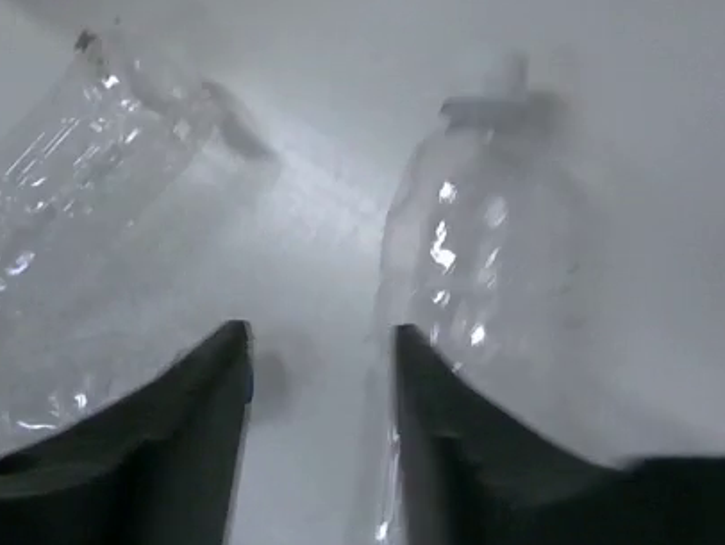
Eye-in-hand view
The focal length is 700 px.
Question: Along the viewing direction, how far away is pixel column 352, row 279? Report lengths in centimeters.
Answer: 30.5 cm

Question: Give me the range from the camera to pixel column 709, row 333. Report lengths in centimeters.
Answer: 26.4 cm

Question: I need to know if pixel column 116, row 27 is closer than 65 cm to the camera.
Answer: yep

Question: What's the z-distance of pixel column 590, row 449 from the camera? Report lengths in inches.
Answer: 10.7 in

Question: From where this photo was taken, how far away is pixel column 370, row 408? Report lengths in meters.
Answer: 0.299 m

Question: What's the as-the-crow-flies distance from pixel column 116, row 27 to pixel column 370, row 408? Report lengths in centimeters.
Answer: 22.7 cm

